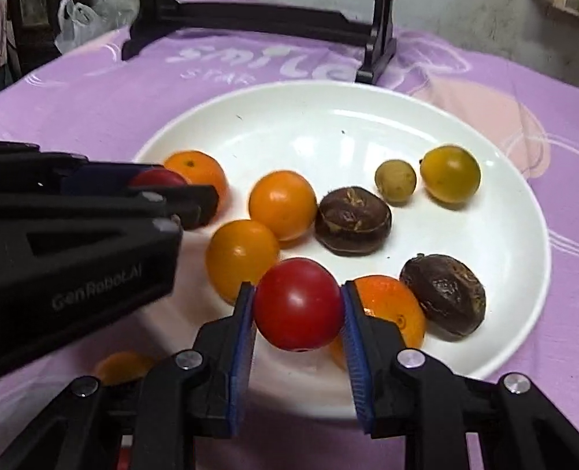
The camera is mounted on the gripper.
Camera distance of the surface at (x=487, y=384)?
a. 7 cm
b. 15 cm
a

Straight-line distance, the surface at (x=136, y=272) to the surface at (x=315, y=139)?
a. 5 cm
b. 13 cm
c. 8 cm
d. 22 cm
d

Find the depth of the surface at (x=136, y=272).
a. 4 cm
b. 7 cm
b

